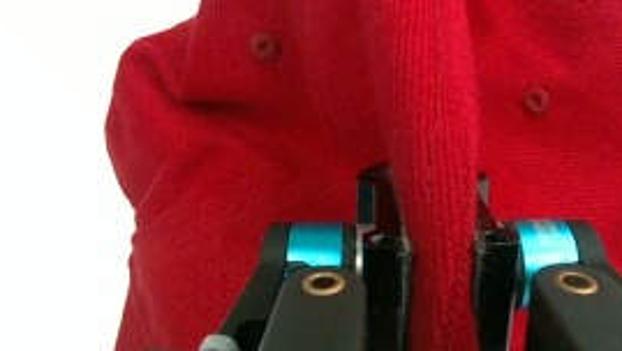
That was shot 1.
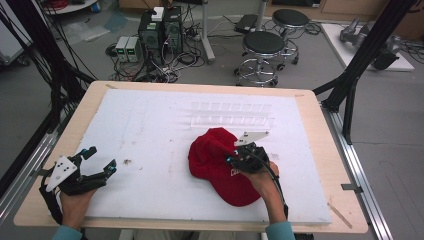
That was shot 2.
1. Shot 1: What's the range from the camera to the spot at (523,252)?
The camera is separated from the spot at (523,252) by 8.0 cm.
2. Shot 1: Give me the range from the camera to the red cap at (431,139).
The distance between the lens and the red cap at (431,139) is 8.7 cm.
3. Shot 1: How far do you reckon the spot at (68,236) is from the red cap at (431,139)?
From the spot at (68,236) to the red cap at (431,139) it is 16.0 cm.
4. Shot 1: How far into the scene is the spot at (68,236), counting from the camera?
The camera is separated from the spot at (68,236) by 19.8 cm.
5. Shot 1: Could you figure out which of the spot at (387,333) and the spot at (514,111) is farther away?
Comparing the spot at (514,111) and the spot at (387,333), the more distant object is the spot at (514,111).
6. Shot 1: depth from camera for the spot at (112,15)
The depth at the spot at (112,15) is 24.9 cm.
